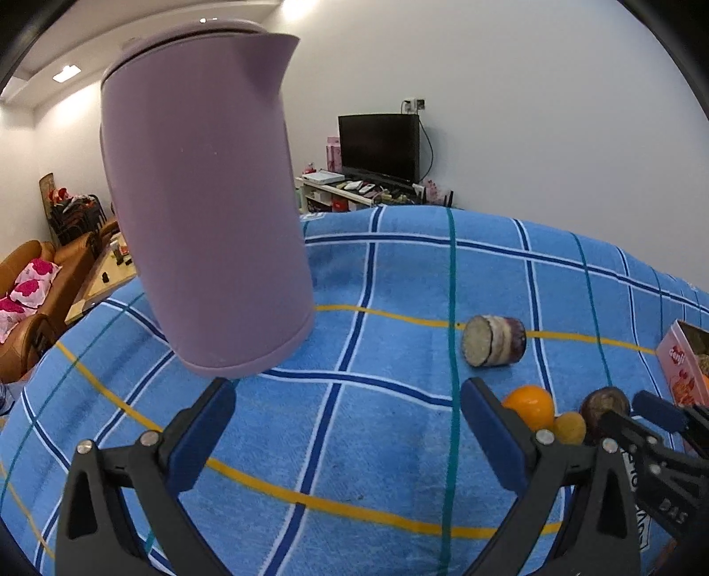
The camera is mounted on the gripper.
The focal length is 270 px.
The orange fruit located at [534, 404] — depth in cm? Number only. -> 11.9
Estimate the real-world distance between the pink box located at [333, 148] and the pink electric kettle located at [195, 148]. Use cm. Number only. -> 230.0
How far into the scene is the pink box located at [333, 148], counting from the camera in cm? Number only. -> 203.6
